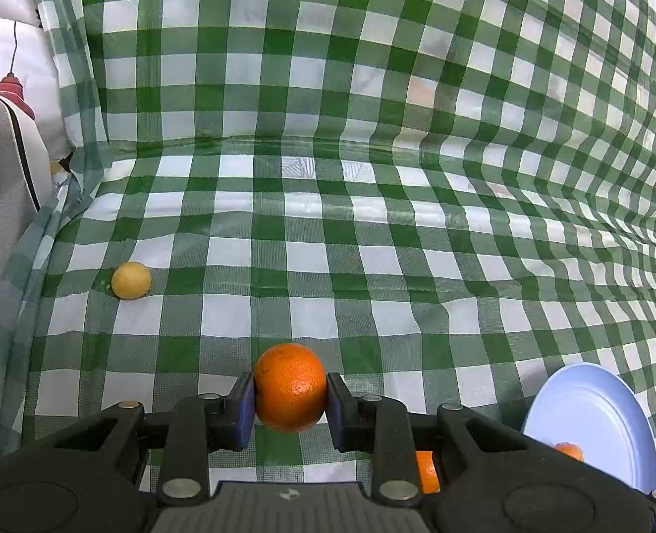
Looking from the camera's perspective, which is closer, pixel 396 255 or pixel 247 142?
pixel 396 255

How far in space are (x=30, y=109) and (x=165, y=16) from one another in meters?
0.140

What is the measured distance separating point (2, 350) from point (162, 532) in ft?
0.722

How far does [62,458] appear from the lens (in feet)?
0.172

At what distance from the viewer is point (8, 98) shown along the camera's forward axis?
0.543 feet

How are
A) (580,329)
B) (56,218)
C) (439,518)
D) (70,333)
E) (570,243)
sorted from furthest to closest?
(570,243)
(580,329)
(56,218)
(70,333)
(439,518)

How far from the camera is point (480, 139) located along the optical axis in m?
0.389

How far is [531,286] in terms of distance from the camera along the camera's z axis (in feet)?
1.040

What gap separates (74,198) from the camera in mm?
261

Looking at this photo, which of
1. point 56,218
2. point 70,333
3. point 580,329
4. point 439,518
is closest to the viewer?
point 439,518

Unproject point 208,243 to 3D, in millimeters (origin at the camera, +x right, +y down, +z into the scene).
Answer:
(-90, -18, 270)

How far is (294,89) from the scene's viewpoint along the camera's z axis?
0.323m

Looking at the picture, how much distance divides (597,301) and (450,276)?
0.670ft

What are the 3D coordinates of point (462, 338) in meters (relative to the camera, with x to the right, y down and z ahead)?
(0.104, 0.053, 0.266)

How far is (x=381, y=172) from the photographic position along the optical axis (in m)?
0.372

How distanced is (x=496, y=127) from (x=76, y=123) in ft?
1.415

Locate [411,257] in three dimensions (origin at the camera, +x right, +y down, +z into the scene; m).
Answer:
(0.071, -0.008, 0.308)

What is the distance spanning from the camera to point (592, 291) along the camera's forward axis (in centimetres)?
34.0

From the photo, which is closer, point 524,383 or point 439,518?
point 439,518

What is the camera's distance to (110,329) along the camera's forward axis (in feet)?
0.677

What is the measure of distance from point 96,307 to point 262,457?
148mm

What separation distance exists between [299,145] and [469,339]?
0.798 ft
